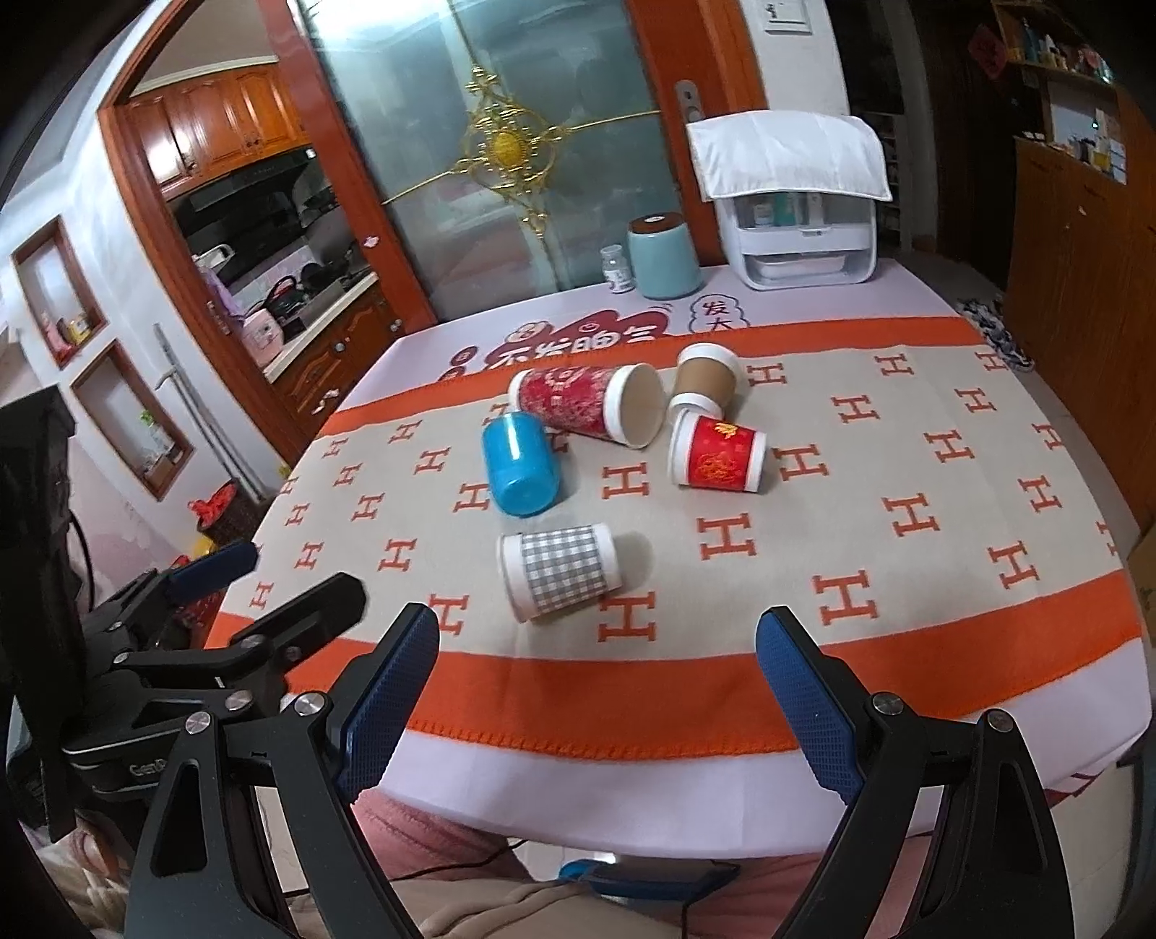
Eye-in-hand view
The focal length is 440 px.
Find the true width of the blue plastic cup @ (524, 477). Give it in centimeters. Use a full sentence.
The estimated width of the blue plastic cup @ (524, 477) is 6.8 cm.
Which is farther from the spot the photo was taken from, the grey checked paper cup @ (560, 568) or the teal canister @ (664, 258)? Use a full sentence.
As for the grey checked paper cup @ (560, 568) and the teal canister @ (664, 258), the farther away is the teal canister.
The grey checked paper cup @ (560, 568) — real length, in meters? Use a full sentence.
The length of the grey checked paper cup @ (560, 568) is about 0.086 m.
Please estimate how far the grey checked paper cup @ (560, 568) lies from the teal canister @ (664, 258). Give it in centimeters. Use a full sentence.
As the crow flies, the grey checked paper cup @ (560, 568) to the teal canister @ (664, 258) is 56.1 cm.
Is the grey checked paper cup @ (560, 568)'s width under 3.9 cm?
no
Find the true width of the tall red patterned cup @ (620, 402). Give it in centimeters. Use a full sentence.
The breadth of the tall red patterned cup @ (620, 402) is about 7.2 cm.
